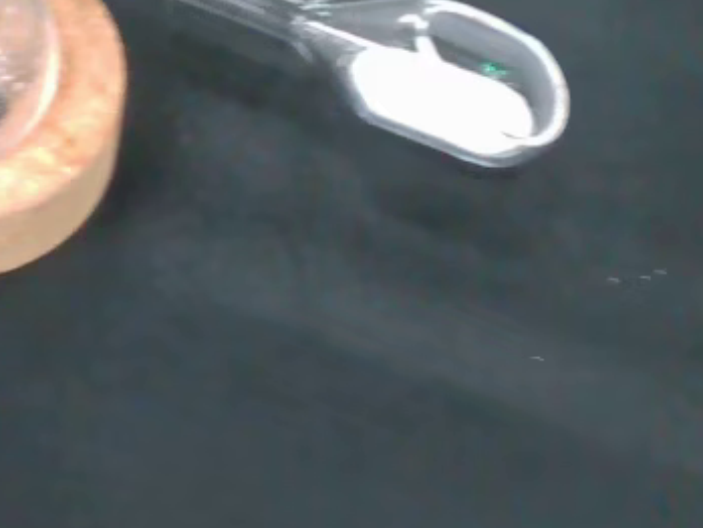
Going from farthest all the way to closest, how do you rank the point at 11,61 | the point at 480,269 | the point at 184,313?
the point at 480,269 > the point at 184,313 > the point at 11,61

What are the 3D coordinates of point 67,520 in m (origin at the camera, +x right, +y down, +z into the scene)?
(-0.060, 0.055, 0.258)

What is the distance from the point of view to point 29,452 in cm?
26.2

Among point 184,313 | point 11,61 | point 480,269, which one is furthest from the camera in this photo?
point 480,269

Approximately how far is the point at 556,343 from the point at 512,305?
0.014 m

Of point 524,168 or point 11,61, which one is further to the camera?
point 524,168

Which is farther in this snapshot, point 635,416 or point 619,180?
point 619,180

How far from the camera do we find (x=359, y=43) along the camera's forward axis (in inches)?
12.66

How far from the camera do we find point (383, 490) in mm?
280

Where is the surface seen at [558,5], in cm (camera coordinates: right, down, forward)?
(5.9, -7.4, 35.7)

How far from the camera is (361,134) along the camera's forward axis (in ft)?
1.052

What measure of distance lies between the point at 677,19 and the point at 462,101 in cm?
8.2

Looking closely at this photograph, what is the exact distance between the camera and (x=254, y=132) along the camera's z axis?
312 millimetres

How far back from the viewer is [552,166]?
33.2 centimetres

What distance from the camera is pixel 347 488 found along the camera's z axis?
0.911ft

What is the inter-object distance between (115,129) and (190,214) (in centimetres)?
3.1

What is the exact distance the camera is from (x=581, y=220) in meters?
0.327

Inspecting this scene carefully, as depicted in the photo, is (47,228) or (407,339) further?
(407,339)

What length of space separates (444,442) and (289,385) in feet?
0.127

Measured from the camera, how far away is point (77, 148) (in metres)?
0.266

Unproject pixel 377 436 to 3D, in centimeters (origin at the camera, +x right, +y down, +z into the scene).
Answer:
(0.6, 4.0, 28.5)

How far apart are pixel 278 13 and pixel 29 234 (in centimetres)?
10.0
